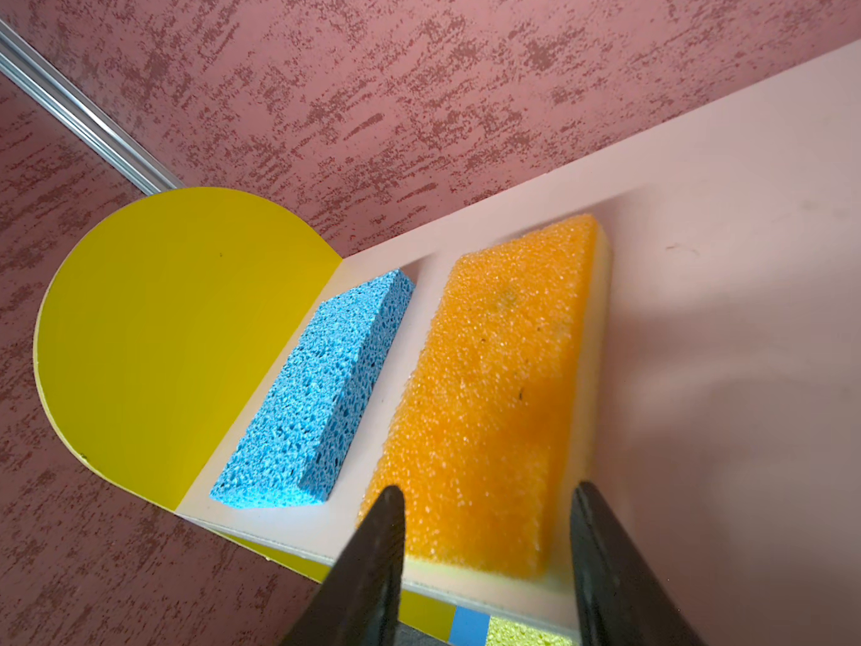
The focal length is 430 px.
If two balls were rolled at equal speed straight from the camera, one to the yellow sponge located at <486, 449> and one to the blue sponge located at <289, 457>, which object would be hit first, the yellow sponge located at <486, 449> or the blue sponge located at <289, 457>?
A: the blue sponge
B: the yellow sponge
B
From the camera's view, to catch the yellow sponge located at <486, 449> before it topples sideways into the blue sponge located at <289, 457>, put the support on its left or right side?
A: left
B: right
A
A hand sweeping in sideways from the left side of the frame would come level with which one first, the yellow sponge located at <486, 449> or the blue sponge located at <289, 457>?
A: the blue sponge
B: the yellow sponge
A
